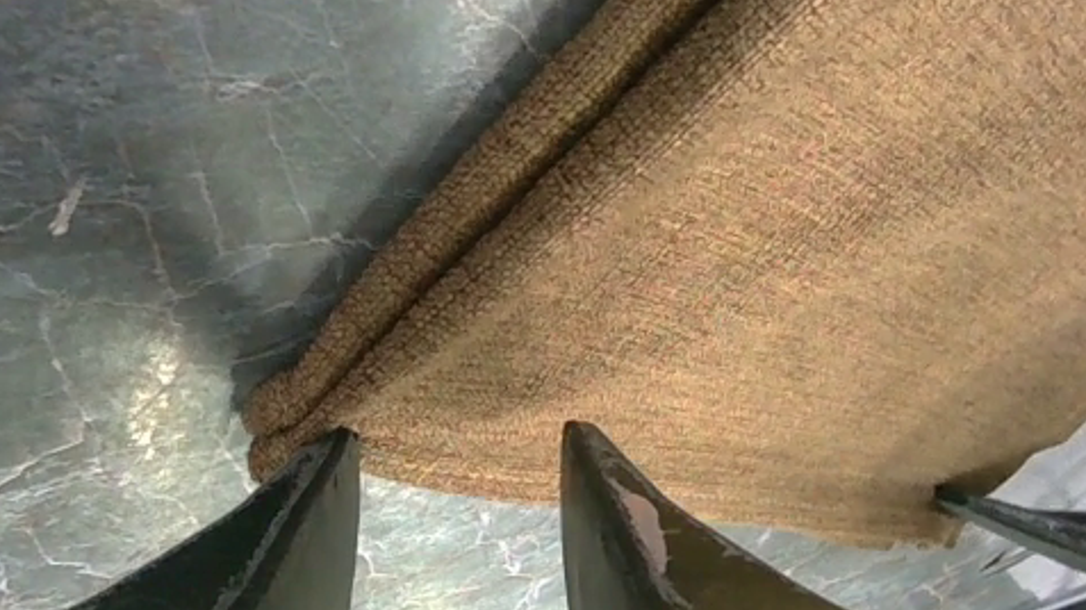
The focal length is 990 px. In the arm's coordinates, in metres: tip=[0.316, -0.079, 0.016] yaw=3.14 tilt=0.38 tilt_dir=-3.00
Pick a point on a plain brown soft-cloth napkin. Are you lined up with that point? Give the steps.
Plain brown soft-cloth napkin: pixel (975, 103)
Spot straight below the gripper: (439, 414)
Gap right in the image ≈ 0.085 m
Gap up in the image ≈ 0.037 m
Image right, in the arm's axes = (cos(yaw), sin(yaw)) = (cos(3.14), sin(3.14)) = (-1.000, 0.002)
Image up, in the arm's axes = (-sin(yaw), cos(yaw)) = (-0.002, -1.000)
Move = gap right · image right + gap up · image up = 0.085 · (-1.000, 0.002) + 0.037 · (-0.002, -1.000) = (-0.085, -0.037) m
Target = tip + move = (0.316, -0.079) + (-0.085, -0.037) = (0.231, -0.116) m
Length of the move = √((-0.085)² + (-0.037)²) = 0.093 m
Lined up (within 0.02 m)? 0.093 ≥ 0.02, so no
